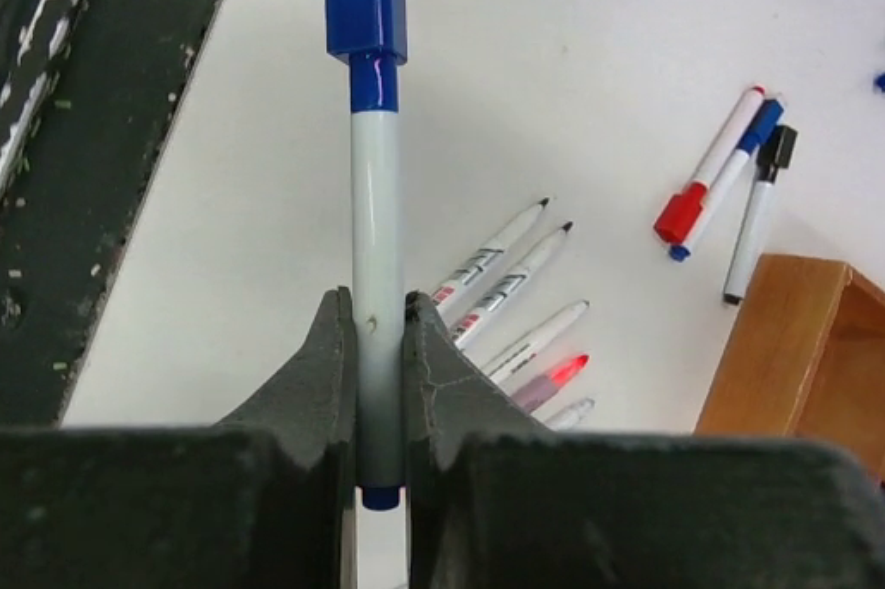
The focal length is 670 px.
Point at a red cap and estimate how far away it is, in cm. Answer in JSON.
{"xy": [681, 212], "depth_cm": 34.2}
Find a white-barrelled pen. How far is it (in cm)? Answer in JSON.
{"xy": [471, 272], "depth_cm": 29.3}
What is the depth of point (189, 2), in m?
0.25
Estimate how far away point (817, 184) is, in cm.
40.0
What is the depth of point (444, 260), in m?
0.29
